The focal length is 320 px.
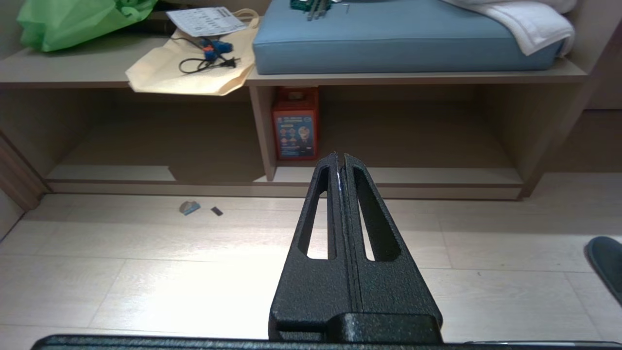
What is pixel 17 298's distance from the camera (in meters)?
0.829

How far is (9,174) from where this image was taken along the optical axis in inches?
38.39

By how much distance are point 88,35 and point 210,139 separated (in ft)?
1.558

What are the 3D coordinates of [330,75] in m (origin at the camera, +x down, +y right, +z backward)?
(-0.252, 0.043, -0.781)

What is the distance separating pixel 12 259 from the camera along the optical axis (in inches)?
36.09

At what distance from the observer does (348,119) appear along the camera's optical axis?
124.6 centimetres

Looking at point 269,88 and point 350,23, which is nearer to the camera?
point 350,23

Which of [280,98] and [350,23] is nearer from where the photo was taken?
[350,23]

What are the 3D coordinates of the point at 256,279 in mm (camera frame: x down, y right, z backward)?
(276, -150, -846)

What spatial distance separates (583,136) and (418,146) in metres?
0.695

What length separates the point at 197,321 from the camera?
77.0cm

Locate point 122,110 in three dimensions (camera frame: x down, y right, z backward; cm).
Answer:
(-29.1, -82.7, -136.2)

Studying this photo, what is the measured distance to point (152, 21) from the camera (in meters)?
1.022

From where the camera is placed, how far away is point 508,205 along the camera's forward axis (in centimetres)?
99.8

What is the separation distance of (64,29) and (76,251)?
2.152ft

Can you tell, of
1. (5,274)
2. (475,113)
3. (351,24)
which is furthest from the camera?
(475,113)

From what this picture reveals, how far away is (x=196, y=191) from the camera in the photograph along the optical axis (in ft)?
3.465

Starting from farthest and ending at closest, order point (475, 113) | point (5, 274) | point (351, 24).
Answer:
point (475, 113)
point (5, 274)
point (351, 24)

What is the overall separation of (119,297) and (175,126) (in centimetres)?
68.1

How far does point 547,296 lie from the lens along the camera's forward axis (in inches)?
30.76

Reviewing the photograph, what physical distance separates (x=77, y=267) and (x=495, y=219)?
1242 millimetres

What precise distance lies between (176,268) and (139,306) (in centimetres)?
12.5
